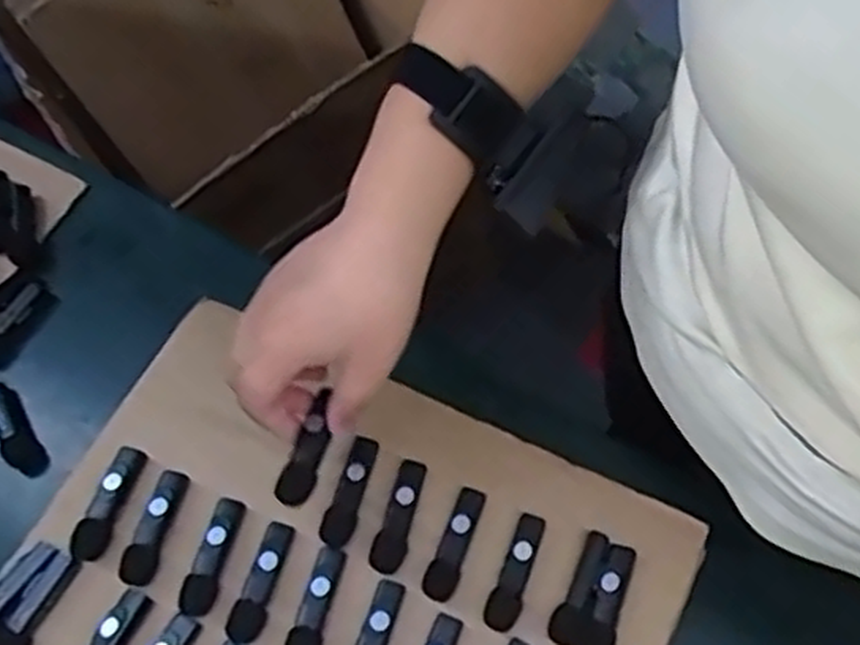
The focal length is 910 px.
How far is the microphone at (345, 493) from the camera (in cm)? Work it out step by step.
Edges: (370, 439), (329, 546)
True size across the line of sight ≈ 6.6 cm
Size in pixels = √((370 - 329)² + (546 - 439)²) = 115 px
Distance = focal length · true size / size in pixels = 910 · 6.6 / 115 = 52.2 cm
